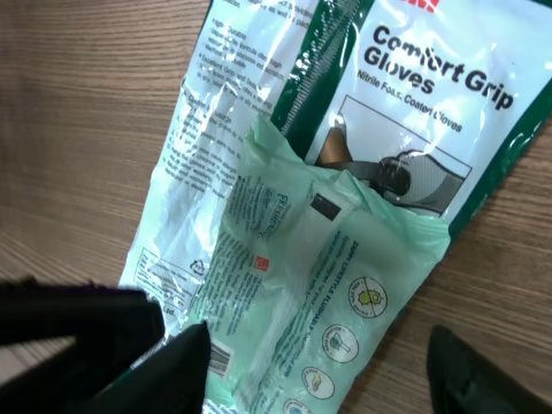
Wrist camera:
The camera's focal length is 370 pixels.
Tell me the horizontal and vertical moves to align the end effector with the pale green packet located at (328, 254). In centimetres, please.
Right 0.3 centimeters, up 0.6 centimeters

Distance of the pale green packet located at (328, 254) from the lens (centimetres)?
Around 12.2 centimeters

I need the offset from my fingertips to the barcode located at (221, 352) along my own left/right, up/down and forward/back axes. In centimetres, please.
Left 3.9 centimeters, down 4.6 centimeters, forward 4.1 centimeters

